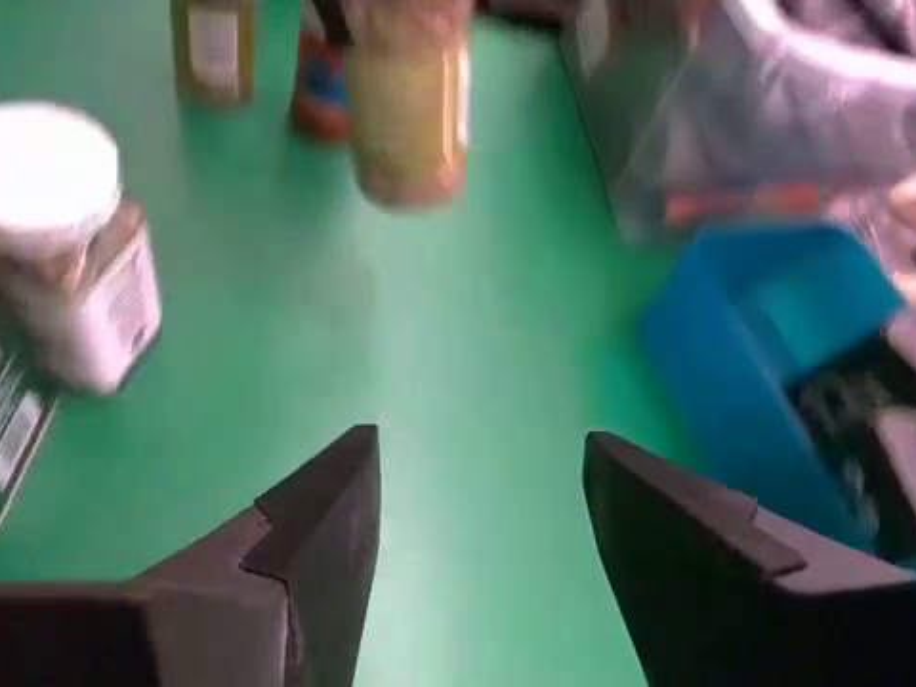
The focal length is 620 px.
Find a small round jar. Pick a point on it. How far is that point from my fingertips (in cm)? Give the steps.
Where the fingertips would meet: at (491, 452), depth ≈ 10.9 cm
Small round jar: at (54, 237), depth ≈ 17.5 cm
Ahead = object depth − fingertip depth = 17.5 − 10.9 = 6.6 cm
Right of the fingertips ≈ -11.8 cm
Down from the fingertips ≈ -5.0 cm
Distance = √(ahead² + right² + down²) = √(6.6² + (-11.8)² + (-5.0)²) = 14.4 cm
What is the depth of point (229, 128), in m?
0.349
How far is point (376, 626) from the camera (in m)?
0.239
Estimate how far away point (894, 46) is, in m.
0.292
